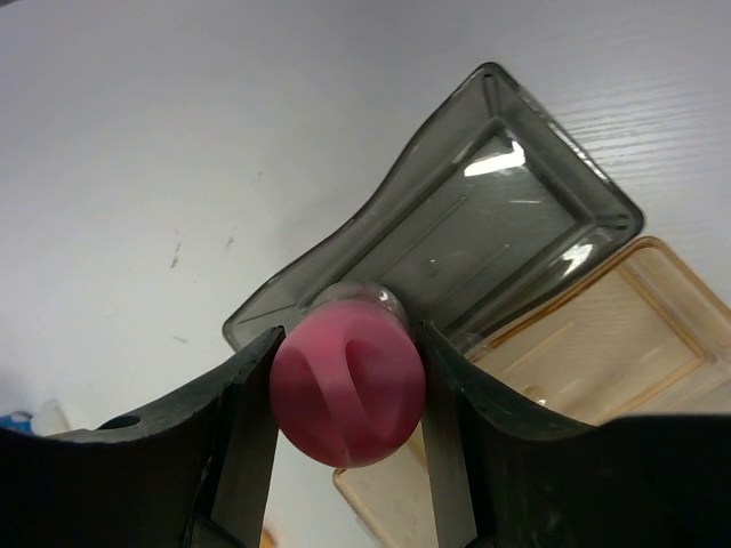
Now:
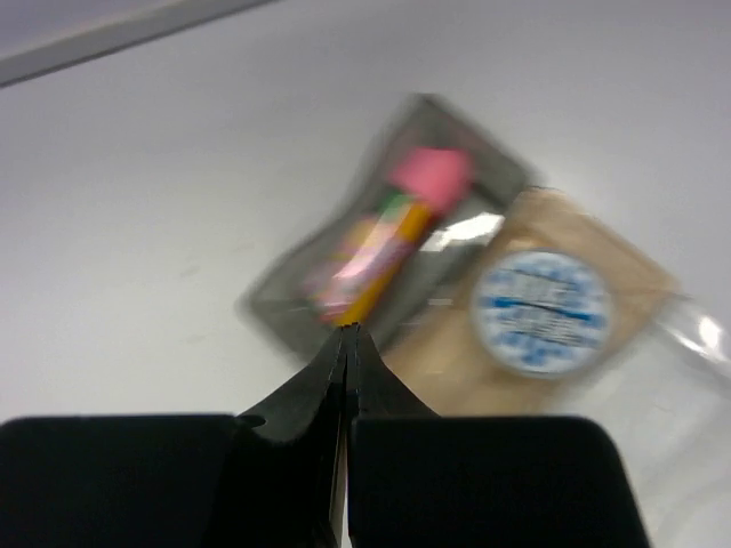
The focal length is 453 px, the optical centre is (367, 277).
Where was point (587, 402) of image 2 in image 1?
hidden
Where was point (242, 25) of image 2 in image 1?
out of view
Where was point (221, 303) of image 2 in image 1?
[221, 296]
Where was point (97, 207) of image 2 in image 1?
[90, 166]
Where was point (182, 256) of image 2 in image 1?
[180, 236]
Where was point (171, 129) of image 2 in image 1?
[167, 76]
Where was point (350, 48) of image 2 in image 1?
out of view
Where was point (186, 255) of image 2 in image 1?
[185, 235]
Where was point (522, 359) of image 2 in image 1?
hidden
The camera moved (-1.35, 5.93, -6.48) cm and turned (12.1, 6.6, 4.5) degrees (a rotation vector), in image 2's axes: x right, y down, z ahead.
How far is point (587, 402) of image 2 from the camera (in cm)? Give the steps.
Match in image 1: hidden, so can't triangulate
Estimated depth ≈ 26.9 cm
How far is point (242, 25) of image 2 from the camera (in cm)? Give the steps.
Match in image 1: out of view, so can't triangulate
Estimated depth ≈ 33.9 cm
